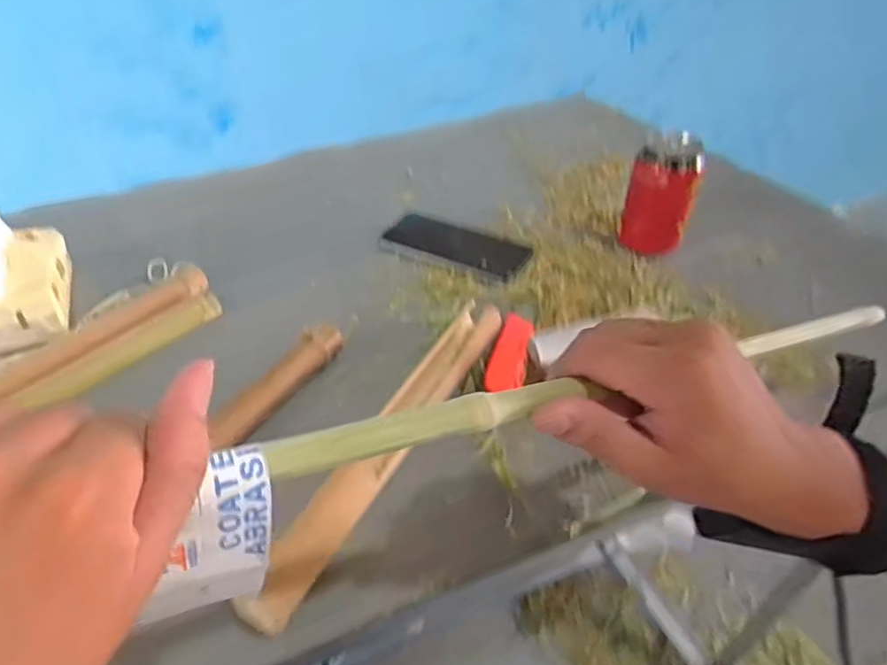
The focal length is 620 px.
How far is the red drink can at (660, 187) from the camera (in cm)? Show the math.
Edge pixels: (680, 133), (643, 257)
Physical size parallel to the image plane ≈ 13.3 cm
Size in pixels = √((680 − 643)² + (257 − 133)²) = 129 px
Distance from the camera = focal length × physical size ÷ size in pixels = 620 × 13.3 ÷ 129 = 63.9 cm
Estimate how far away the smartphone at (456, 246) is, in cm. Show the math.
Edge pixels: (393, 224), (525, 266)
Physical size parallel to the image plane ≈ 15.3 cm
Size in pixels = √((525 − 393)² + (266 − 224)²) = 139 px
Distance from the camera = focal length × physical size ÷ size in pixels = 620 × 15.3 ÷ 139 = 68.2 cm
